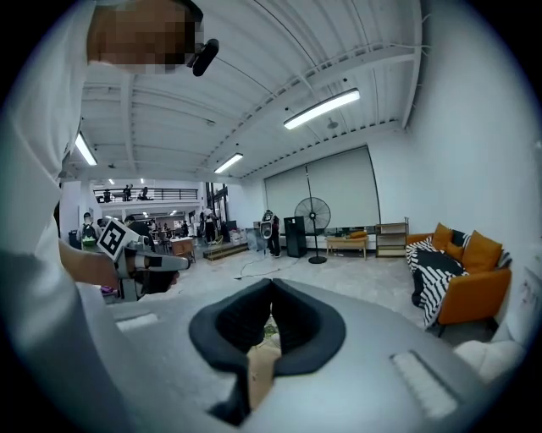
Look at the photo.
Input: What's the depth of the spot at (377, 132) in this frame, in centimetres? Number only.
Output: 220
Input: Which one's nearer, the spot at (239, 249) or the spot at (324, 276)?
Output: spot at (324, 276)
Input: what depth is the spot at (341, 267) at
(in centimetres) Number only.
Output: 221
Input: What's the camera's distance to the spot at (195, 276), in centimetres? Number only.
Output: 253
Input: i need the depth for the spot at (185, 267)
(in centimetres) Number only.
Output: 22
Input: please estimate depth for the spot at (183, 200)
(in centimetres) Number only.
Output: 525
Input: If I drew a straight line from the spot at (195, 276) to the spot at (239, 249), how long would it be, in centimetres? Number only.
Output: 214
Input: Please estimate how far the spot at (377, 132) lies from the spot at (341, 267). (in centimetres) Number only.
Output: 325
